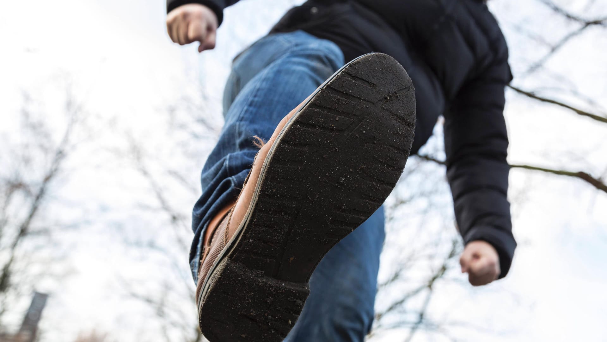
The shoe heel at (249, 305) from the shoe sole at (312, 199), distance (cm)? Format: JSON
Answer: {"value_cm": 10.2}
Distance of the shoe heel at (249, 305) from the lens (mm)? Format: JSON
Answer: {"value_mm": 518}
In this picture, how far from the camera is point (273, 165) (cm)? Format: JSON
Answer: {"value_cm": 49.4}
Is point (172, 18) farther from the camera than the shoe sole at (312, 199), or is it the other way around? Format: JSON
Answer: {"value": "point (172, 18)"}
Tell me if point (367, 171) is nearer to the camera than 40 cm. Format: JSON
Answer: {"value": false}
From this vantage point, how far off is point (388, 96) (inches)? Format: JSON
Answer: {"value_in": 20.4}
